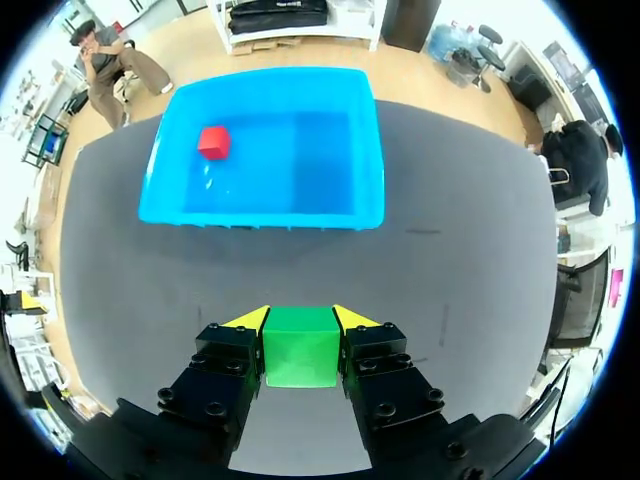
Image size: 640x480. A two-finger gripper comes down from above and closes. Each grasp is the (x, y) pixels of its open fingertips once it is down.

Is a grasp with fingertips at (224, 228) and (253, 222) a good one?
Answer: No

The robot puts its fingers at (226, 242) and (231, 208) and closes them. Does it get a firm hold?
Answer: Yes

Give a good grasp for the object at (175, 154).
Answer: [[254, 241], [259, 208]]

